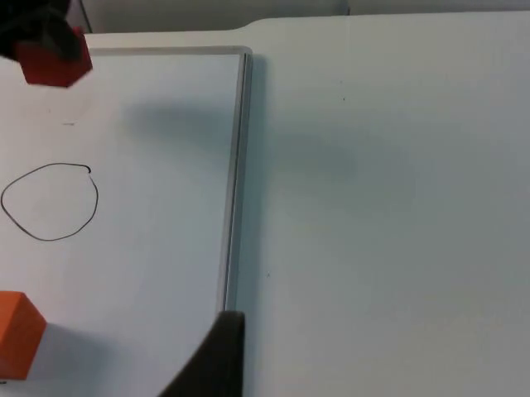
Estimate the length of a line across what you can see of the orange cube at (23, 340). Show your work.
Physical span ≈ 6.7 cm
Endpoints: (23, 294), (23, 379)
Apparent span = 379 - 294 = 85 px
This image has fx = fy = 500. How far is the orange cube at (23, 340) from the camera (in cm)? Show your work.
Distance = focal length * physical span / apparent span = 500 * 6.7 / 85 = 39.4 cm
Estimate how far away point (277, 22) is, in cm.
71.3
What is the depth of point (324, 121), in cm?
57.1
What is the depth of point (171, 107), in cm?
58.9
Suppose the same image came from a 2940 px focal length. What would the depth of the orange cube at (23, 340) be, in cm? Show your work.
Distance = focal length * physical span / apparent span = 2940 * 6.7 / 85 = 231.7 cm
